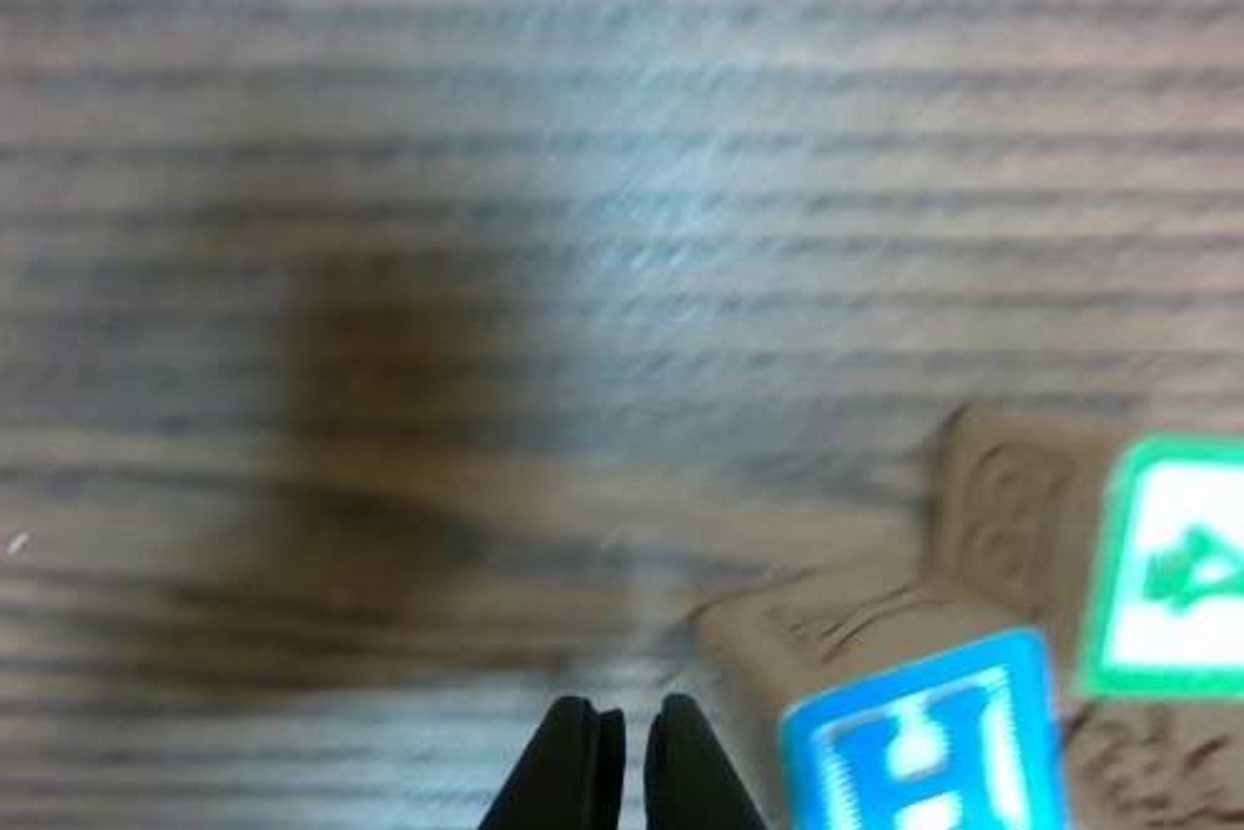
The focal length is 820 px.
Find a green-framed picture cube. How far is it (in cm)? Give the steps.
Pixel: (1149, 542)
Edges: (1121, 695), (1150, 436)
Apparent size = sqrt((1150 - 1121)**2 + (695 - 436)**2) = 261 px
Real size ~ 2.9 cm
Depth = focal length * real size / apparent size = 820 * 2.9 / 261 = 9.1 cm
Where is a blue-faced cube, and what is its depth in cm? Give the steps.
Pixel: (888, 675)
Edges: (778, 770), (1049, 687)
Apparent size = sqrt((1049 - 778)**2 + (770 - 687)**2) = 283 px
Real size ~ 3.1 cm
Depth = focal length * real size / apparent size = 820 * 3.1 / 283 = 9.0 cm
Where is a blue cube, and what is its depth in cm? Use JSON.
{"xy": [921, 745], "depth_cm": 8.6}
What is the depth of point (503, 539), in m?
0.106
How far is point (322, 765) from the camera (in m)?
0.107
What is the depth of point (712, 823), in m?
0.064
